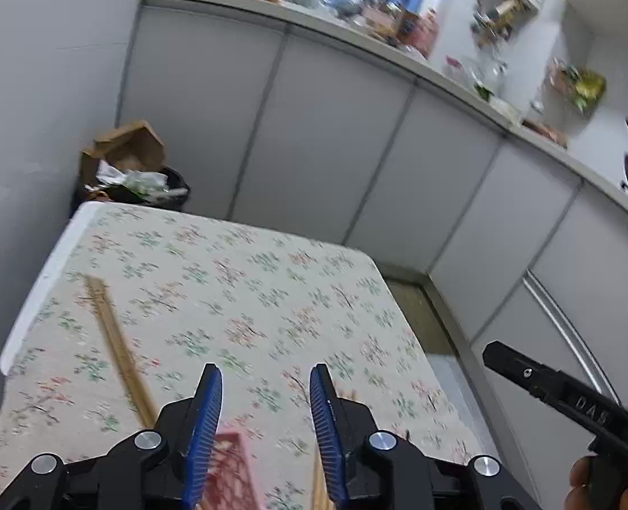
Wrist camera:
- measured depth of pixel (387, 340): 0.546 metres
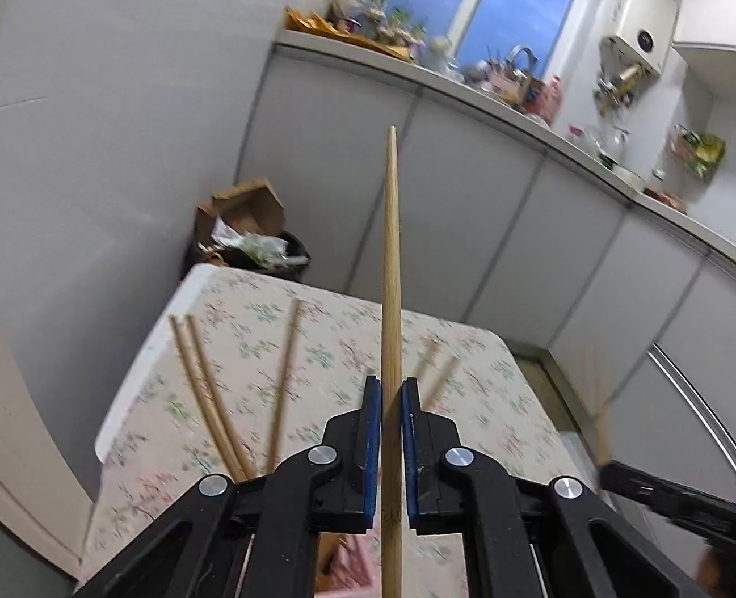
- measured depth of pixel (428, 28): 1.170 metres
